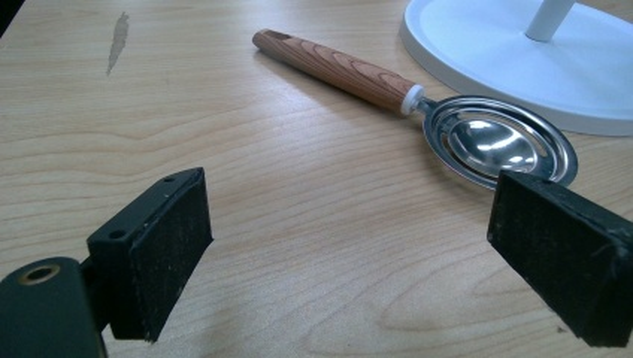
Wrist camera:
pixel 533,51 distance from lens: 236 millimeters
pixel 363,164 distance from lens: 161 millimeters
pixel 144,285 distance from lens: 65 millimeters
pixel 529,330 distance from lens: 113 millimeters
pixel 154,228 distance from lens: 69 millimeters
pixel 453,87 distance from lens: 211 millimeters
